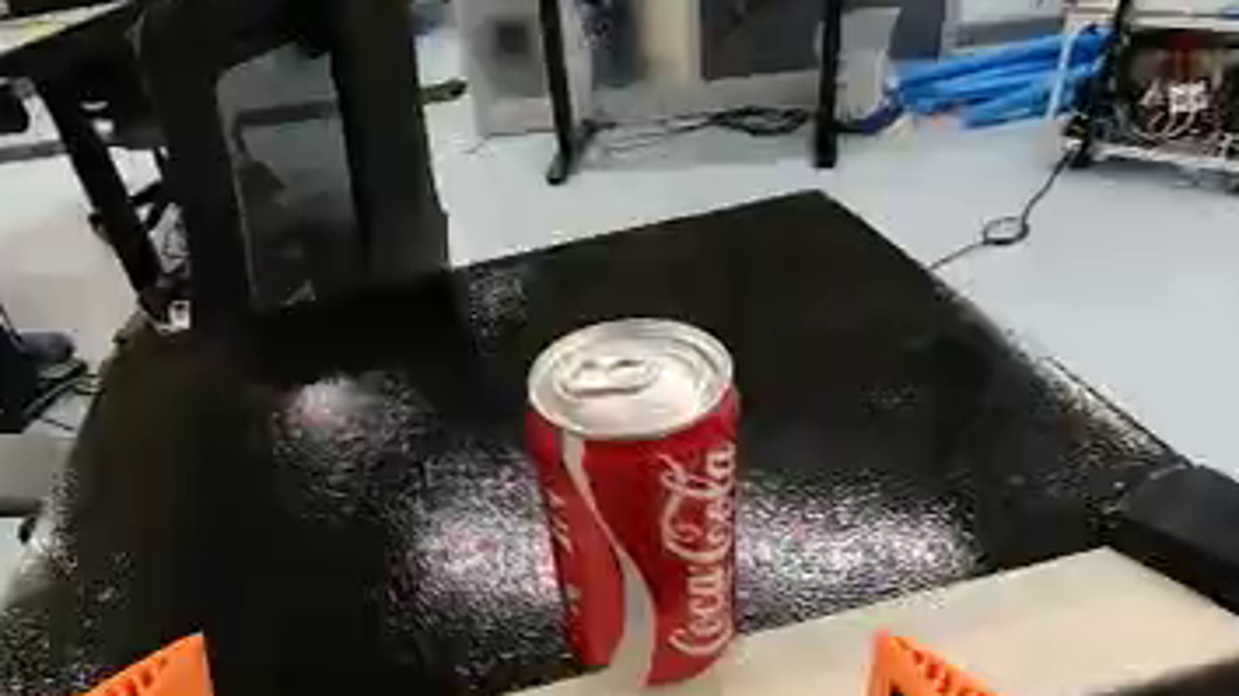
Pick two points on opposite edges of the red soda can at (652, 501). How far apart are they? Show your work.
Actual size ≈ 5.3 cm
Opposite edges: (544, 501), (736, 501)
Size in pixels = 736 - 544 = 192 px
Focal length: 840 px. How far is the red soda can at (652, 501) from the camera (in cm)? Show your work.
Distance from the camera = focal length · actual size / size in pixels = 840 · 5.3 / 192 = 23.2 cm
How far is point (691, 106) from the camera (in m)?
3.011
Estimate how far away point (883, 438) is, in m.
0.351
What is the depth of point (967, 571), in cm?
29.0
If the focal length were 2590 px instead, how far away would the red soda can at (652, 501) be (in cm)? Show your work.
Distance from the camera = focal length · actual size / size in pixels = 2590 · 5.3 / 192 = 71.5 cm
